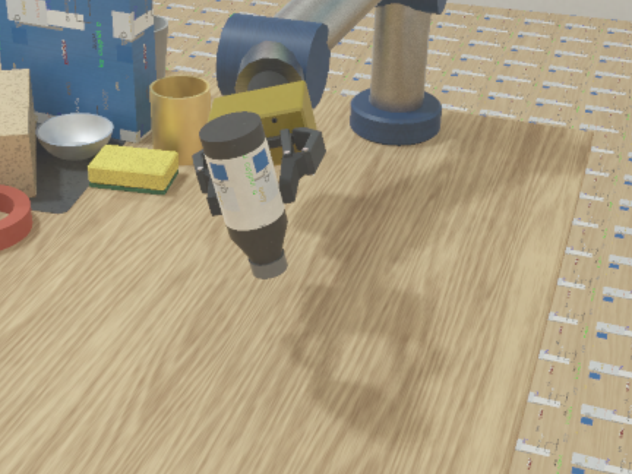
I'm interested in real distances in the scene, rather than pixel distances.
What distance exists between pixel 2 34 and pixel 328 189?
0.455m

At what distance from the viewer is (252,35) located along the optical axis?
1.028 metres

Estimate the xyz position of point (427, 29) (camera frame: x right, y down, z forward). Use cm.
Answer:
(13.1, -24.3, 126.2)

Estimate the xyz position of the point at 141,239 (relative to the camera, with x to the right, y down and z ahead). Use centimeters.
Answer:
(-18.1, 0.2, 109.4)

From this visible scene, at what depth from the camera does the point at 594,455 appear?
2.184m

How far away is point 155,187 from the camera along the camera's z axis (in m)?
1.170

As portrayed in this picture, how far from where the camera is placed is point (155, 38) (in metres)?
1.324

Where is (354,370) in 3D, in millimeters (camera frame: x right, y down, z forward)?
(33, 115, 920)

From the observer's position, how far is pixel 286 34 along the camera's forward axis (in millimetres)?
1024

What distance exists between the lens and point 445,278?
3.443 ft

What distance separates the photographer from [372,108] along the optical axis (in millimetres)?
1306

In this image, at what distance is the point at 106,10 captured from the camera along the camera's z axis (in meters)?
1.210

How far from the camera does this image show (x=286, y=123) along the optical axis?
2.954 ft
